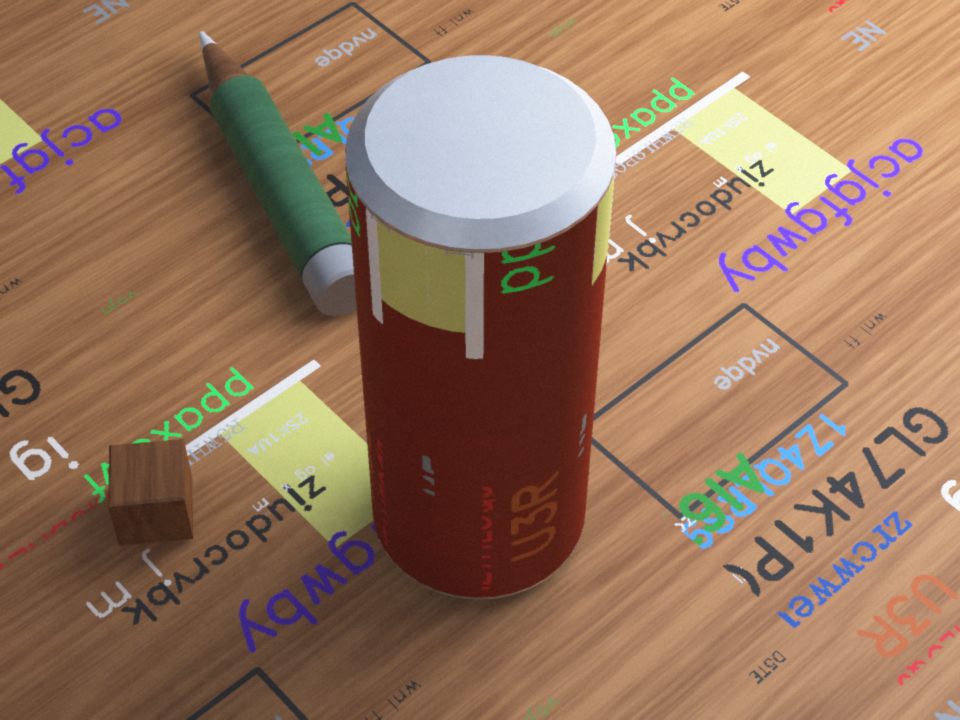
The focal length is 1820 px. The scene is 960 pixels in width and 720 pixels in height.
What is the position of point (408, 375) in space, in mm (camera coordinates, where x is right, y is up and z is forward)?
(-15, -3, 378)

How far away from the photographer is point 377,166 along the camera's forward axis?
0.348 metres

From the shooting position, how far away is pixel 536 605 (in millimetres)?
443

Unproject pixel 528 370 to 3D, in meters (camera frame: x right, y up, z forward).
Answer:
(0.010, -0.002, 0.372)

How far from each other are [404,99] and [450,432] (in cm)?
7.3

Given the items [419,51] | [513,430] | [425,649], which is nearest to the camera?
[513,430]

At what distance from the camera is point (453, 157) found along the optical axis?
1.148 feet

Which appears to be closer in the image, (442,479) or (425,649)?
(442,479)

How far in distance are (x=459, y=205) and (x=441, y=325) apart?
0.094 feet

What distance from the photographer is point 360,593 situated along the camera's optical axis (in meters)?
0.445

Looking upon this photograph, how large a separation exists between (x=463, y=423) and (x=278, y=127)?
0.168 m

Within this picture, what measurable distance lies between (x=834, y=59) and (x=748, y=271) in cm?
9.4

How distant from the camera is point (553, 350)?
1.219ft

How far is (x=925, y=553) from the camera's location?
1.484 feet

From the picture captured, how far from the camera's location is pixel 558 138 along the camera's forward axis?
353 mm

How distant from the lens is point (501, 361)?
1.205ft

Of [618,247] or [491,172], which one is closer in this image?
[491,172]
